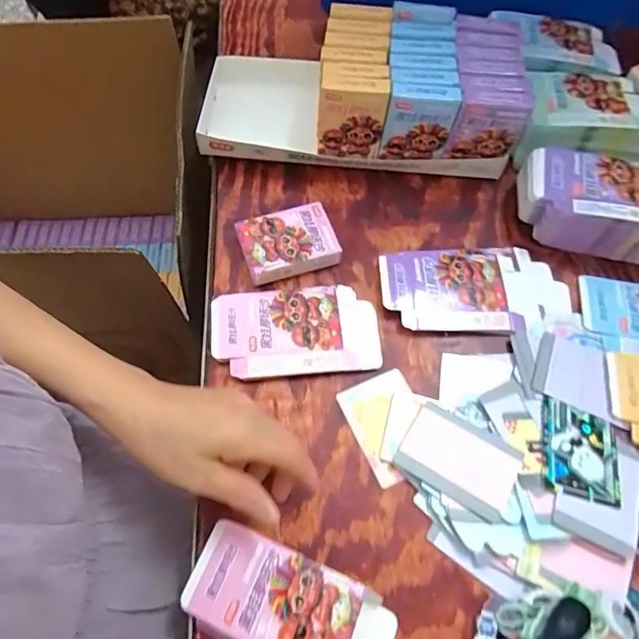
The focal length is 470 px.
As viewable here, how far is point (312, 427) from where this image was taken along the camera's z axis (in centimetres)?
40.1

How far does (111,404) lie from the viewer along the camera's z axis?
0.305m

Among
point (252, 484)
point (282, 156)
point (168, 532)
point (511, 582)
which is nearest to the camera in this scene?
point (252, 484)

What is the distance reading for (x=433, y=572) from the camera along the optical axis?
13.84 inches

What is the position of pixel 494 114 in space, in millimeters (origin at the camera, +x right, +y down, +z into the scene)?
(166, -194, 457)

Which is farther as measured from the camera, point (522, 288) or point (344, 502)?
point (522, 288)

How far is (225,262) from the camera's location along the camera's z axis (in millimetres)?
471

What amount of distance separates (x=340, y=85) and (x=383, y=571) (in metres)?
0.428

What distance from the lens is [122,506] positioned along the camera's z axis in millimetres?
353

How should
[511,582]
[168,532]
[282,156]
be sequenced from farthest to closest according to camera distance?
[282,156]
[168,532]
[511,582]

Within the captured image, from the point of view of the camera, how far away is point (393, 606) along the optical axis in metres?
0.341

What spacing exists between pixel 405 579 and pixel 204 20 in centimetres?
85.0

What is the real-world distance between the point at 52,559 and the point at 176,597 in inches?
7.41

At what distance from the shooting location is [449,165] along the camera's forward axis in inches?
20.24

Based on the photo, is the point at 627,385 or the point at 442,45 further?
the point at 442,45

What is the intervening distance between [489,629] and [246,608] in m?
0.170

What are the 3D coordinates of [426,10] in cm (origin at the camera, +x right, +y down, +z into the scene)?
(11.3, -32.8, 51.6)

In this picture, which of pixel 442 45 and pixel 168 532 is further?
pixel 442 45

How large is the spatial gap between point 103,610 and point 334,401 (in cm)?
23.1

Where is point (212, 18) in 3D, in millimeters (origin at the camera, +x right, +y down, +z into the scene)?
(-174, -488, 777)

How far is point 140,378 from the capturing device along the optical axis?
0.331 metres

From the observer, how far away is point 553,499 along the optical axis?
36.4 cm

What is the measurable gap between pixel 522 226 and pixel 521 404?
19.8 cm
